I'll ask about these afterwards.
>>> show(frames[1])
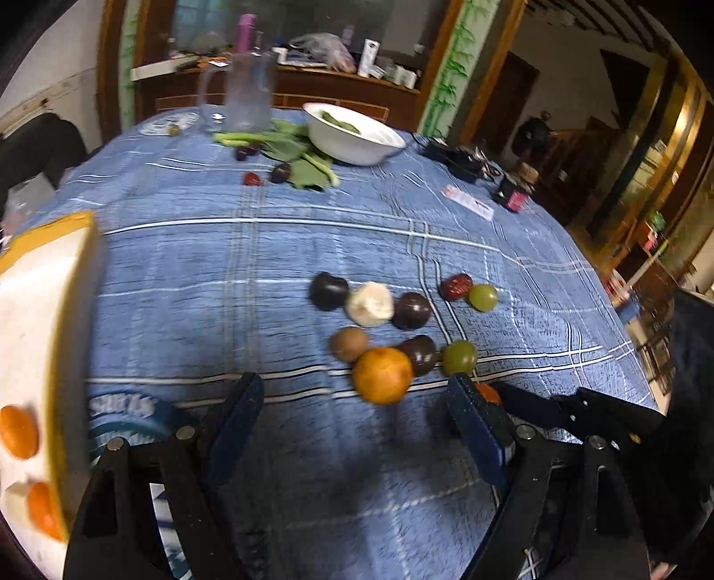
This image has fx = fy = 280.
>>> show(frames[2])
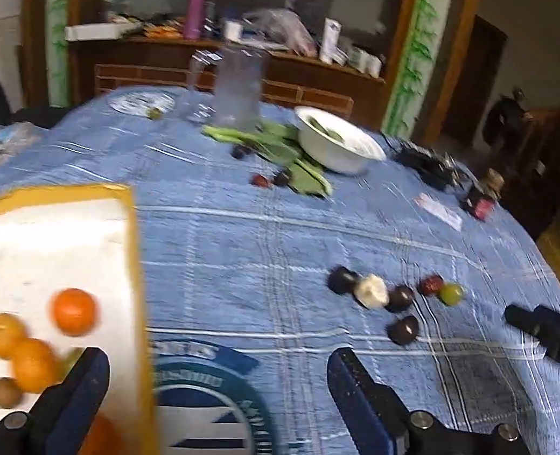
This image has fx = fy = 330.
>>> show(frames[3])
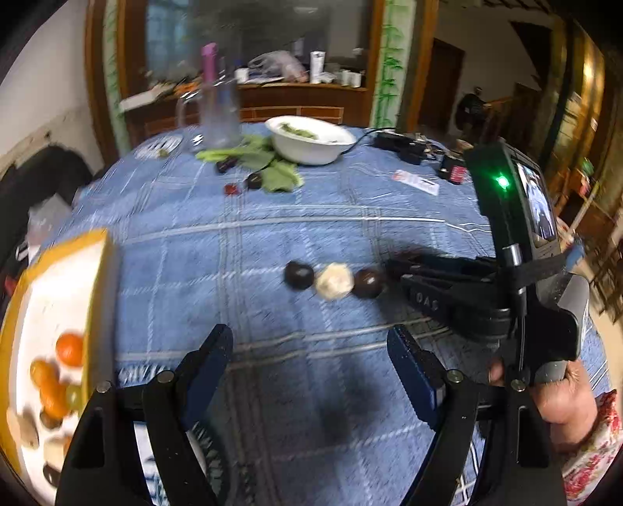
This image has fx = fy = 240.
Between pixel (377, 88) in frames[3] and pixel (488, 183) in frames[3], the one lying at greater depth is pixel (377, 88) in frames[3].
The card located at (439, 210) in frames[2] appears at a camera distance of 51.2 centimetres.
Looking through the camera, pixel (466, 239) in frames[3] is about 28.0 centimetres away.
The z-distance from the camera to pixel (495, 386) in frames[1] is 15.6 centimetres.
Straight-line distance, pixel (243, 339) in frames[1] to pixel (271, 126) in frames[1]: 37.4 centimetres.
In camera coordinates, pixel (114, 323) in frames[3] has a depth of 16.0 centimetres.
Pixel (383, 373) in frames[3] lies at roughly 16.0 centimetres from the camera.
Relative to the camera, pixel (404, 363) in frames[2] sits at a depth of 25.1 centimetres.
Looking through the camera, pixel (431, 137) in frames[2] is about 128.0 centimetres away.
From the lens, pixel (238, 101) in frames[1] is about 30.0 centimetres away.
